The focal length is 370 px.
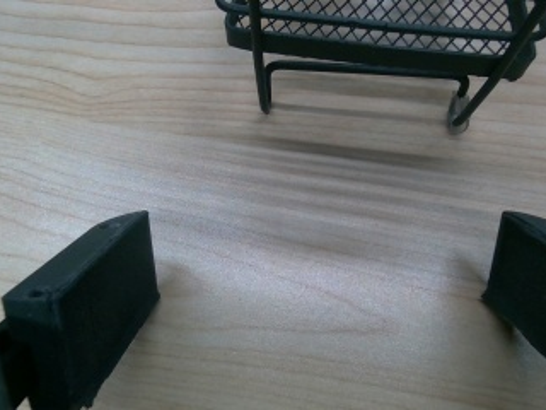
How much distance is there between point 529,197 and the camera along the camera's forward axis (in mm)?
107

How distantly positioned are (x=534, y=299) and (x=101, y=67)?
0.498 ft

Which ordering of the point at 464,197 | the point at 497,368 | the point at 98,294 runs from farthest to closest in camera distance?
the point at 464,197 → the point at 497,368 → the point at 98,294

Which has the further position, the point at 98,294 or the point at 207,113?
the point at 207,113

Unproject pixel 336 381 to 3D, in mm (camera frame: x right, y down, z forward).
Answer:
(15, 42, 88)

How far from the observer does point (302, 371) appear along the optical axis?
0.293 feet

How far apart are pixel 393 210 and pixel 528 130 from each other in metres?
0.057

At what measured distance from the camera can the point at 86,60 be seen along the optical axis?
14.2 centimetres

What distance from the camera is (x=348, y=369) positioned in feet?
0.291

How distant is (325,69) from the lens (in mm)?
121

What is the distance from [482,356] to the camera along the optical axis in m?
0.088

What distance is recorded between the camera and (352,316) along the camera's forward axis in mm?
94

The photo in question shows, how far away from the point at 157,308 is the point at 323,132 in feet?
0.239

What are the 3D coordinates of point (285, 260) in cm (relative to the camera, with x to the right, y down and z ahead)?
(0.4, 1.5, 10.2)

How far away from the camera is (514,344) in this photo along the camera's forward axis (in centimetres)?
8.9

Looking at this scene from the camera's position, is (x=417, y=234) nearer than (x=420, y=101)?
Yes

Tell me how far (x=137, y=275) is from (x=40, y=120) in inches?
3.31

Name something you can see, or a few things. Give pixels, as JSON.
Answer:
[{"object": "black wire cutlery basket", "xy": [374, 35]}]
